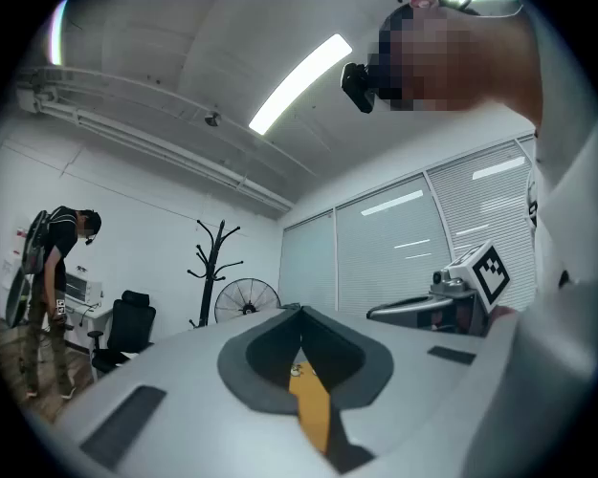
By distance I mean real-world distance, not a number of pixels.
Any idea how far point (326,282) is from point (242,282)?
0.98 meters
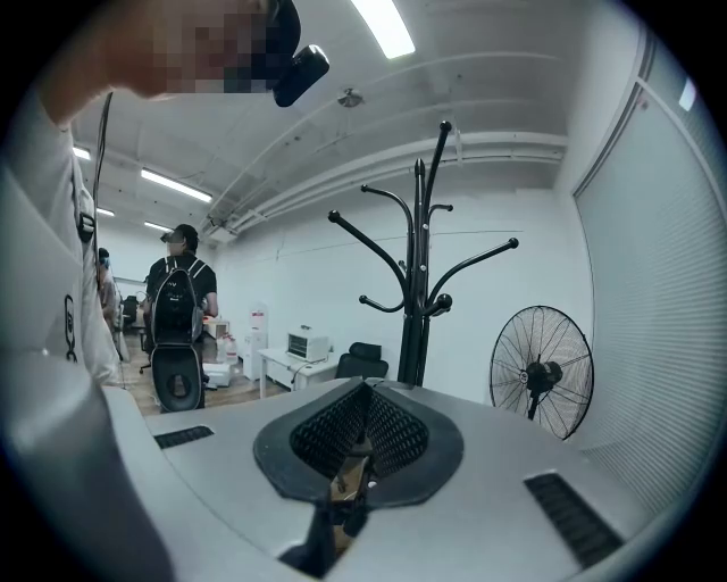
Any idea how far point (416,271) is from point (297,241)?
2.59 meters
